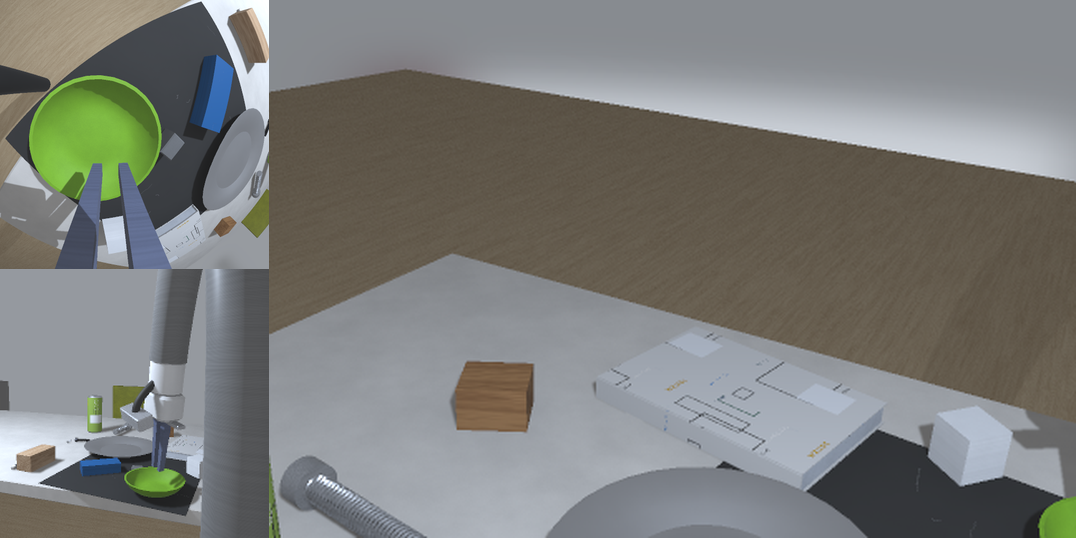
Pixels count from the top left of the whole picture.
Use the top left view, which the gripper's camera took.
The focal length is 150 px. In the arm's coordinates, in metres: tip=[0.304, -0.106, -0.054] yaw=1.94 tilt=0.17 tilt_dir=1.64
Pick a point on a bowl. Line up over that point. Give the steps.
Bowl: pixel (94, 134)
Spot straight below the gripper: (104, 150)
Gap right in the picture ≈ -0.008 m
Gap up in the picture ≈ 0.017 m
Picture right, in the arm's axes = (cos(yaw), sin(yaw)) = (cos(1.94), sin(1.94)) = (-0.361, 0.933)
Picture up, in the arm's axes = (-sin(yaw), cos(yaw)) = (-0.933, -0.361)
Move = gap right × picture right + gap up × picture up = -0.008 × (-0.361, 0.933) + 0.017 × (-0.933, -0.361) = (-0.013, -0.014) m
Target = tip + move = (0.304, -0.106) + (-0.013, -0.014) = (0.291, -0.120) m
Distance to move = √((-0.013)² + (-0.014)²) = 0.019 m
Lined up before moving (within 0.02 m)? 0.019 < 0.02, so yes
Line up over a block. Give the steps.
Block: pixel (170, 144)
Spot straight below the gripper: (104, 150)
Gap right in the picture ≈ 0.065 m
Gap up in the picture ≈ 0.009 m
Picture right, in the arm's axes = (cos(yaw), sin(yaw)) = (cos(1.94), sin(1.94)) = (-0.361, 0.933)
Picture up, in the arm's axes = (-sin(yaw), cos(yaw)) = (-0.933, -0.361)
Move = gap right × picture right + gap up × picture up = 0.065 × (-0.361, 0.933) + 0.009 × (-0.933, -0.361) = (-0.032, 0.057) m
Target = tip + move = (0.304, -0.106) + (-0.032, 0.057) = (0.272, -0.049) m
Distance to move = √((-0.032)² + 0.057²) = 0.065 m
Lined up before moving (within 0.02 m)? 0.065 ≥ 0.02, so no
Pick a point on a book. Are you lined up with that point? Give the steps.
Book: pixel (181, 234)
Spot straight below the gripper: (104, 150)
Gap right in the picture ≈ 0.139 m
Gap up in the picture ≈ -0.182 m
Picture right, in the arm's axes = (cos(yaw), sin(yaw)) = (cos(1.94), sin(1.94)) = (-0.361, 0.933)
Picture up, in the arm's axes = (-sin(yaw), cos(yaw)) = (-0.933, -0.361)
Move = gap right × picture right + gap up × picture up = 0.139 × (-0.361, 0.933) + (-0.182) × (-0.933, -0.361) = (0.120, 0.195) m
Target = tip + move = (0.304, -0.106) + (0.120, 0.195) = (0.424, 0.089) m
Distance to move = √(0.120² + 0.195²) = 0.229 m
Lined up (within 0.02 m)? 0.229 ≥ 0.02, so no
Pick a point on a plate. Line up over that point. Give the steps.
Plate: pixel (234, 160)
Spot straight below the gripper: (104, 150)
Gap right in the picture ≈ 0.239 m
Gap up in the picture ≈ -0.047 m
Picture right, in the arm's axes = (cos(yaw), sin(yaw)) = (cos(1.94), sin(1.94)) = (-0.361, 0.933)
Picture up, in the arm's axes = (-sin(yaw), cos(yaw)) = (-0.933, -0.361)
Move = gap right × picture right + gap up × picture up = 0.239 × (-0.361, 0.933) + (-0.047) × (-0.933, -0.361) = (-0.042, 0.240) m
Target = tip + move = (0.304, -0.106) + (-0.042, 0.240) = (0.262, 0.134) m
Distance to move = √((-0.042)² + 0.240²) = 0.244 m
Lined up before moving (within 0.02 m)? 0.244 ≥ 0.02, so no
